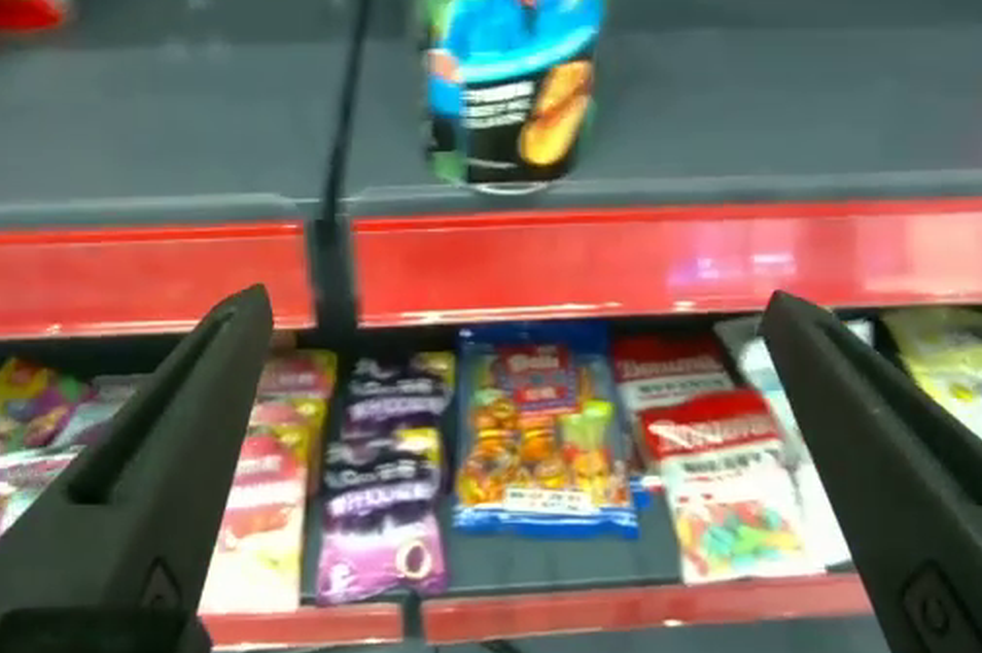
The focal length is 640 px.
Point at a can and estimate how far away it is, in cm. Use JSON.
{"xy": [510, 28], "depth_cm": 18.8}
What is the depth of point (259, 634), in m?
0.535
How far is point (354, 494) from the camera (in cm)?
57.7
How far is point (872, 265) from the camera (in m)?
0.236
